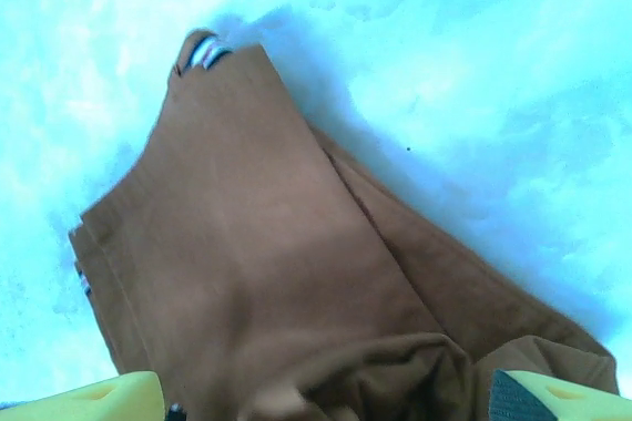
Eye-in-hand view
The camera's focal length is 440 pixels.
Input: Tell me whether the pants @ (272, 290) is left or right of the end effector.
Output: Left.
Input: Would the pants @ (272, 290) remain out ahead of the end effector after it moves 20 centimetres forward?
Output: No.
